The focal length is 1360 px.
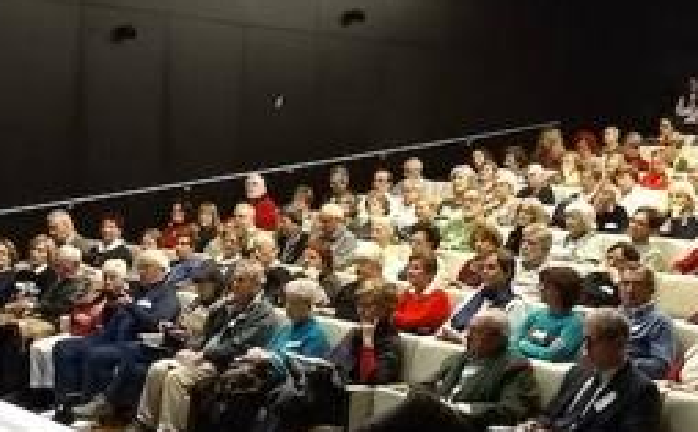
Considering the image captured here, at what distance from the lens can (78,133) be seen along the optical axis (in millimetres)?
8834

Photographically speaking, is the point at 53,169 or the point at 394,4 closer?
the point at 53,169

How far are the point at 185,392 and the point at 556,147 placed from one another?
194 inches

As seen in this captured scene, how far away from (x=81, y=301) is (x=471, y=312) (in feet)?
7.40

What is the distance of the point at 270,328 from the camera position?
5.38m

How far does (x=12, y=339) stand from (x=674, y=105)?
682 cm

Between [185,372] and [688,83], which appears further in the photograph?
[688,83]

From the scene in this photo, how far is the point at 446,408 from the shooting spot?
4.15 metres

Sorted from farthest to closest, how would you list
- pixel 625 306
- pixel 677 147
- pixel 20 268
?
pixel 677 147 > pixel 20 268 > pixel 625 306

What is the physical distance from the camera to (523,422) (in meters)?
4.13

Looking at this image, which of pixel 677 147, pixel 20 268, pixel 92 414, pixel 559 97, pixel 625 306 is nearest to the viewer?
pixel 625 306

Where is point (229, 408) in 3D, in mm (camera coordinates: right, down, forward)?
(-448, 717, 5108)

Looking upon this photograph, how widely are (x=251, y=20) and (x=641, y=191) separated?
3.04 meters

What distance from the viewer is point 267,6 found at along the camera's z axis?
965 centimetres

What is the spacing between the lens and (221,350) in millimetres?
5379

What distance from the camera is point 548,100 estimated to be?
11136mm

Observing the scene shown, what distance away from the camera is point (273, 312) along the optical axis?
5449 millimetres

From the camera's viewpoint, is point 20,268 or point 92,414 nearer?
point 92,414

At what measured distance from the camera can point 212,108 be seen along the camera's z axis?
940 centimetres

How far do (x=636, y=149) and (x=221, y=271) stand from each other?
413 centimetres

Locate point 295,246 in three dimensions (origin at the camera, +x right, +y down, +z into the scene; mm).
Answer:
(-303, 168, 7660)

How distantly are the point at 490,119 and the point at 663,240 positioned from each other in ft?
14.5

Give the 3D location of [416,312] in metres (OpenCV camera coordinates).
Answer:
(0.27, 0.39, 5.59)
